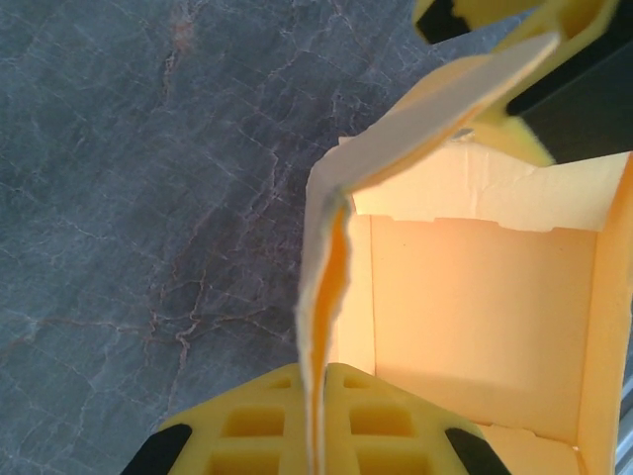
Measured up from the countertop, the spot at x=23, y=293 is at 0.0 centimetres.
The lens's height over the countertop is 20.6 centimetres.
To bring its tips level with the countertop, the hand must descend 11.8 centimetres.
